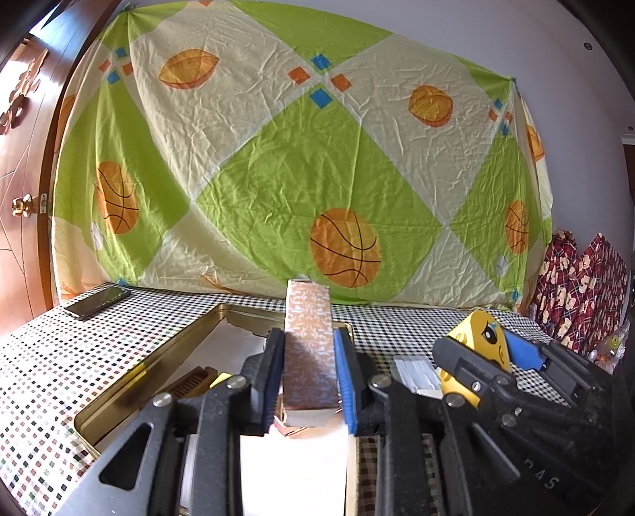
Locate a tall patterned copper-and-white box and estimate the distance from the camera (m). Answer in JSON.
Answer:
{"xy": [310, 347], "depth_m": 0.114}

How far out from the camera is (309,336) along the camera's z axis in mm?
119

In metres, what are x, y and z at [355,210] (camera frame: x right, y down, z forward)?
(0.075, -0.096, 0.483)

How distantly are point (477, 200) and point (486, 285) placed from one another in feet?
0.77

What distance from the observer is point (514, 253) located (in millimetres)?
566

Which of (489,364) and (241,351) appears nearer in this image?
(489,364)

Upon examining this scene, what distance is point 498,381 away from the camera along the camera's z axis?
7.8 centimetres

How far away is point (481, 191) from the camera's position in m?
0.53

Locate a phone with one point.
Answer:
(96, 301)

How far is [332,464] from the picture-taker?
146mm

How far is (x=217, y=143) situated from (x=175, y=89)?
0.597ft

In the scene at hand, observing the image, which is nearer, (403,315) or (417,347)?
(417,347)

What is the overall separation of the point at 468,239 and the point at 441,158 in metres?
0.21

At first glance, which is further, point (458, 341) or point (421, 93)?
point (421, 93)

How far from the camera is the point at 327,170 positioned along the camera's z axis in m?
0.46

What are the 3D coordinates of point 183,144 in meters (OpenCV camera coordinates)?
(-0.264, -0.232, 0.402)

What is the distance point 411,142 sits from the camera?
477 millimetres

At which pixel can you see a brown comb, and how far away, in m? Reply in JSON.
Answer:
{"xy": [191, 381], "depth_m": 0.201}

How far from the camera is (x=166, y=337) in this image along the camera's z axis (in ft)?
0.99

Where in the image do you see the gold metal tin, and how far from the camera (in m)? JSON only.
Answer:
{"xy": [154, 360], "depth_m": 0.189}

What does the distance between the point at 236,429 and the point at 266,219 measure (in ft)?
1.41
